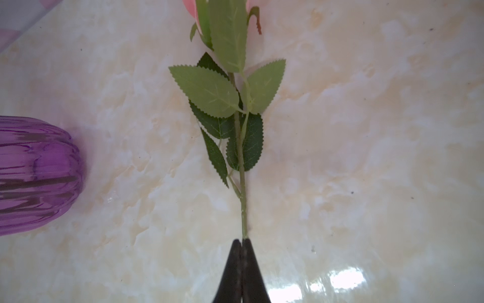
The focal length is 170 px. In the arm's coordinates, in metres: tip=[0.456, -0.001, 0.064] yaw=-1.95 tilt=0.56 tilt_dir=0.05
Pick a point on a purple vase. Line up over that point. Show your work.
Purple vase: at (41, 163)
Spot straight below the gripper: (254, 217)
Gap right in the picture ≈ -0.185 m
Gap up in the picture ≈ 0.043 m
Picture right, in the arm's axes = (cos(yaw), sin(yaw)) = (cos(-1.95), sin(-1.95)) = (-0.370, -0.929)
Picture up, in the arm's axes = (-sin(yaw), cos(yaw)) = (0.929, -0.370)
Move = gap right × picture right + gap up × picture up = -0.185 × (-0.370, -0.929) + 0.043 × (0.929, -0.370) = (0.108, 0.156) m
Target = tip + move = (0.456, -0.001) + (0.108, 0.156) = (0.564, 0.155) m
Length of the move = √(0.108² + 0.156²) = 0.190 m
Lined up already (within 0.02 m)? 0.190 ≥ 0.02, so no
